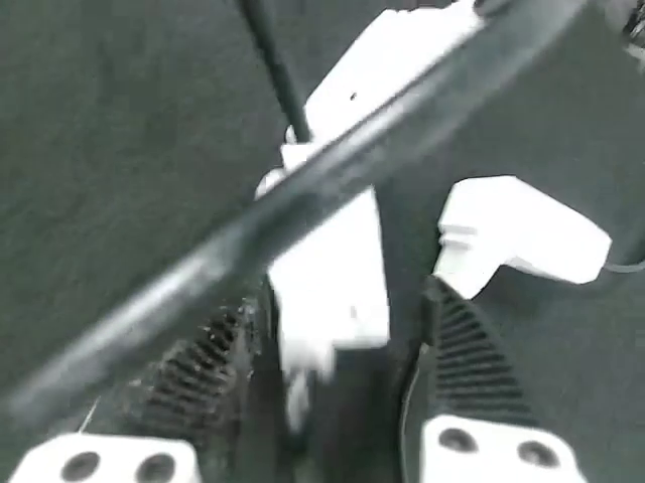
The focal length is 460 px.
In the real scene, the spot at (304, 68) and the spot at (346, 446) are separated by 128 mm, point to point.
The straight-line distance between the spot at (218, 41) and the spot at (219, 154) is 36 mm.
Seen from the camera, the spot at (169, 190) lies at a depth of 139 mm.
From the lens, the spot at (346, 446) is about 154 mm away.
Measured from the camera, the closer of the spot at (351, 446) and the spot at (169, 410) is the spot at (169, 410).
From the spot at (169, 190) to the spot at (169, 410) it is 73 mm.
